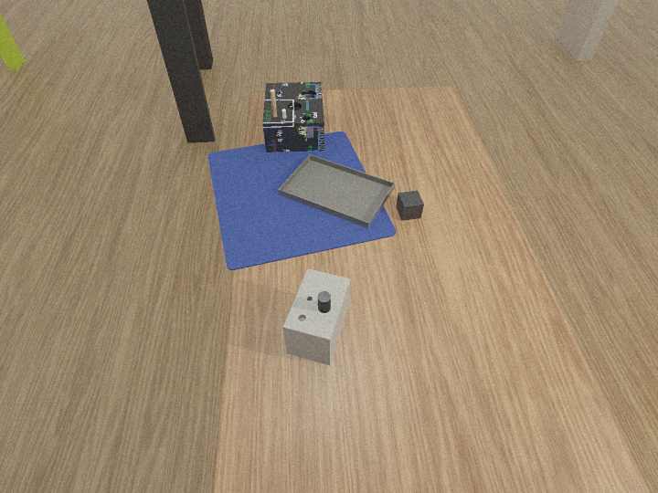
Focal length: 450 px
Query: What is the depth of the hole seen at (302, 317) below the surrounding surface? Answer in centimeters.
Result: 0.8 centimetres
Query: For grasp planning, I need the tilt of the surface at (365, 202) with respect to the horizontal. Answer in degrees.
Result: 0 deg
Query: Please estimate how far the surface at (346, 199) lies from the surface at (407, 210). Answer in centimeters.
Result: 11.8 centimetres
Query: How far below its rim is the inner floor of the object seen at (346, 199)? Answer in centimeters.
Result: 1.2 centimetres
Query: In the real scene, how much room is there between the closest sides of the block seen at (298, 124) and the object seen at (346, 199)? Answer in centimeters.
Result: 2.9 centimetres
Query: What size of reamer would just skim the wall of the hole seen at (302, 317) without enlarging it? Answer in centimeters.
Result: 1.1 centimetres
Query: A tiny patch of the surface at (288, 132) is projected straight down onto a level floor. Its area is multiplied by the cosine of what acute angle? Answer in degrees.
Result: 90 deg
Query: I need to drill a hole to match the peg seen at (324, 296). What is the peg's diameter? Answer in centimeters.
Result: 1.7 centimetres
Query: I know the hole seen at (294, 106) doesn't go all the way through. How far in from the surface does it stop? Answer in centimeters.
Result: 1.1 centimetres
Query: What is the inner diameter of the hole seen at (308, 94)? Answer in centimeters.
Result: 3.3 centimetres
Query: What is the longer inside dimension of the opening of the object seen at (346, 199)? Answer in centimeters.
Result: 18.3 centimetres
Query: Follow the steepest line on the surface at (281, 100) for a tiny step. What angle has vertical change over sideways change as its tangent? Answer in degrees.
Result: 0 deg
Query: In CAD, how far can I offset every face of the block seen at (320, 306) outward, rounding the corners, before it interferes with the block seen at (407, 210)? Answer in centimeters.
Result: 21.0 centimetres
